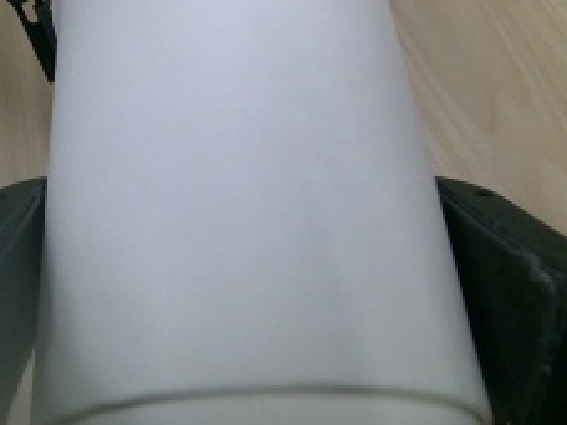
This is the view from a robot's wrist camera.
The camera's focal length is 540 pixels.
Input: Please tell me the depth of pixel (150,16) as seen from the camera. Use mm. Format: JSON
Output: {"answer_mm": 79}
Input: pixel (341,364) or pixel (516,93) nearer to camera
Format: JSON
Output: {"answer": "pixel (341,364)"}
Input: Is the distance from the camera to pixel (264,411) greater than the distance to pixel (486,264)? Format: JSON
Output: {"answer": false}
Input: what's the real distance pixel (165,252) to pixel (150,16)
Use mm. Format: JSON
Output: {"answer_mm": 37}
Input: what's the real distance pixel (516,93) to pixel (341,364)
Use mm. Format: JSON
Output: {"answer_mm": 227}
